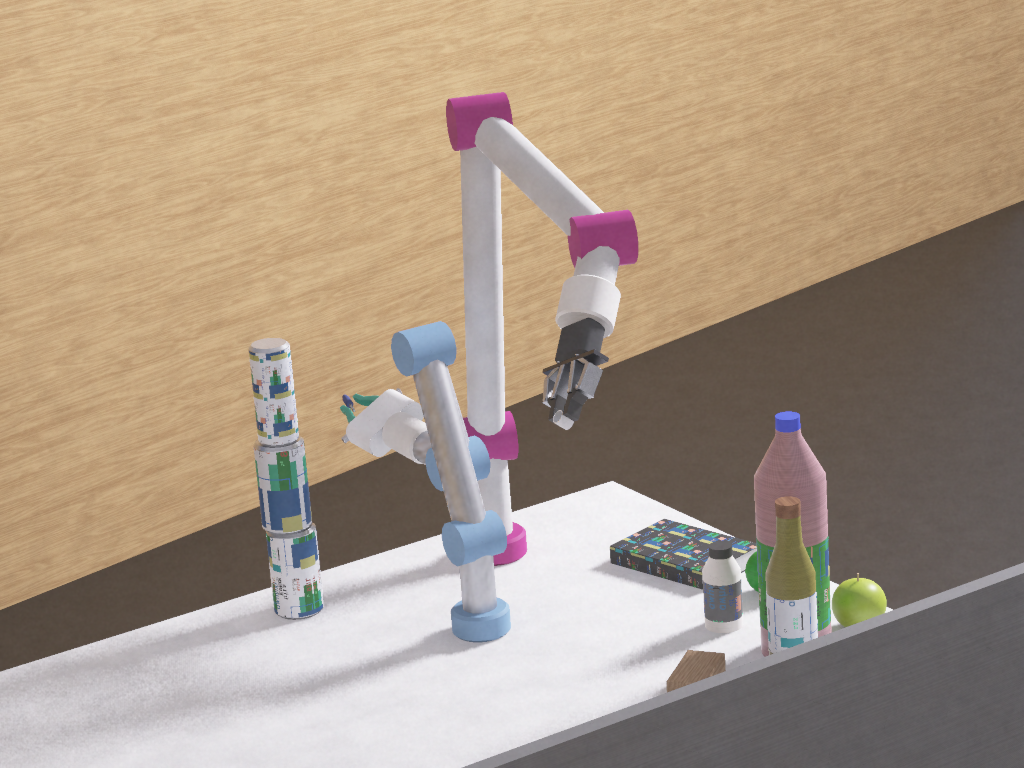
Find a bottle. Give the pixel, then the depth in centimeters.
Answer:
(790, 582), 318.9 centimeters

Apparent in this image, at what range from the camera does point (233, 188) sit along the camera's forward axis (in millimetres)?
6162

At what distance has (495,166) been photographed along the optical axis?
3396 mm

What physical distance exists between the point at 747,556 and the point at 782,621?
374mm

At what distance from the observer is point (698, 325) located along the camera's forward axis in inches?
292.65

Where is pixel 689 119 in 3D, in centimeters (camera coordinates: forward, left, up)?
(724.5, -48.2, 71.8)

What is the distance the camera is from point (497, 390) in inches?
140.65

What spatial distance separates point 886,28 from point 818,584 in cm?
475.1

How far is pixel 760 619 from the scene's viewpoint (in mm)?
3316

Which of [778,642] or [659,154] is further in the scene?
[659,154]

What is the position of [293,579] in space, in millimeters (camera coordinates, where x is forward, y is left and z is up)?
(3507, 287, -257)

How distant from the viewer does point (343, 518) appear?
628.7cm

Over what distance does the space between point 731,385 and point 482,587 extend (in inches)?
143.01

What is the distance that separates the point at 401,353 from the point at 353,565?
0.422m

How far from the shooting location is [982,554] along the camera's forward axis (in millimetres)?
5822

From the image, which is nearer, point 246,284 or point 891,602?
point 891,602

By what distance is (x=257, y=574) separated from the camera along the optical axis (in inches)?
236.31

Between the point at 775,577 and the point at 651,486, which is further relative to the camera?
the point at 651,486
